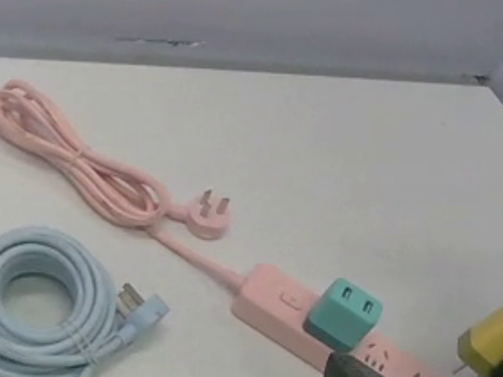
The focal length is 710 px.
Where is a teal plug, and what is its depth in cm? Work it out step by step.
Position in the image: (345, 312)
Opposite edges: (324, 343), (361, 291)
Apparent size = sqrt((361 - 324)**2 + (343 - 291)**2) = 64 px
True size ~ 4.8 cm
Distance = focal length * true size / apparent size = 710 * 4.8 / 64 = 53.2 cm
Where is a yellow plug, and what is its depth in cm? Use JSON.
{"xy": [494, 340], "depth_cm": 44.8}
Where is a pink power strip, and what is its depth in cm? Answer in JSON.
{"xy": [269, 303], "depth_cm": 53.9}
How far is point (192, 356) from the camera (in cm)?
52.2
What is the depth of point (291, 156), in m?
0.70
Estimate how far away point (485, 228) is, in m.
0.74
